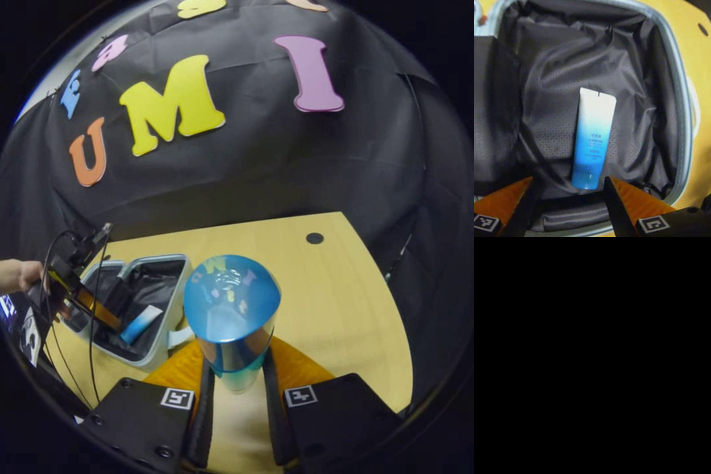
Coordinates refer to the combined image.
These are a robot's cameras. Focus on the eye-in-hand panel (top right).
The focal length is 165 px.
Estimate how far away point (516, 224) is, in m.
0.076
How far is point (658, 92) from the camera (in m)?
0.194
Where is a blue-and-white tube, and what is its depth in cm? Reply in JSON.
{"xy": [592, 138], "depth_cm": 18.0}
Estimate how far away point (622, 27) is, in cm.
21.1
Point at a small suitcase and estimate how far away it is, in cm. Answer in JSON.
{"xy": [686, 94], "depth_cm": 15.8}
